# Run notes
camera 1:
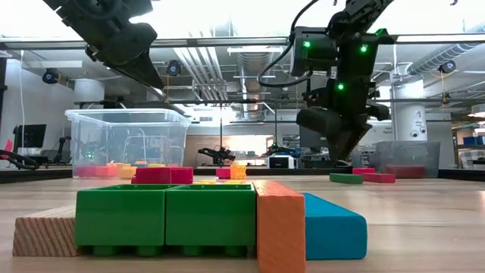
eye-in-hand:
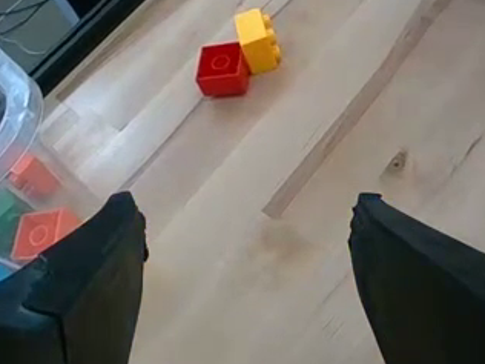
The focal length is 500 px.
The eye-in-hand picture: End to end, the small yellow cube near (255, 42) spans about 5 cm.
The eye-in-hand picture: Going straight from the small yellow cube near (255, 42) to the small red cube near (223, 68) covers 3 cm.
